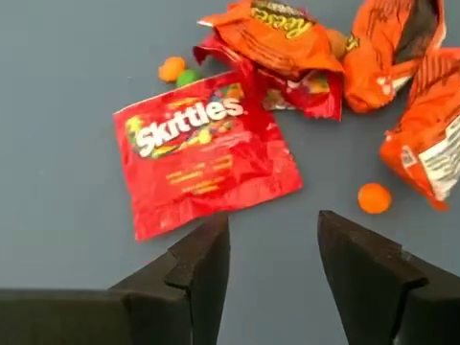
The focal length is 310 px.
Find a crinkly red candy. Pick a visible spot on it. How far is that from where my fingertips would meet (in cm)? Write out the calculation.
Where the fingertips would meet: pixel (273, 229), depth ≈ 11.0 cm
Crinkly red candy: pixel (207, 151), depth ≈ 15.2 cm
Forward = object depth − fingertip depth = 15.2 − 11.0 = 4.2 cm
Right of the fingertips ≈ -2.8 cm
Down from the fingertips ≈ -3.1 cm
Straight-line distance = √(forward² + right² + down²) = √(4.2² + (-2.8)² + (-3.1)²) = 5.9 cm
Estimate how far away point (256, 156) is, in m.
0.150
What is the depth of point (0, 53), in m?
0.204
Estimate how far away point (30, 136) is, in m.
0.183
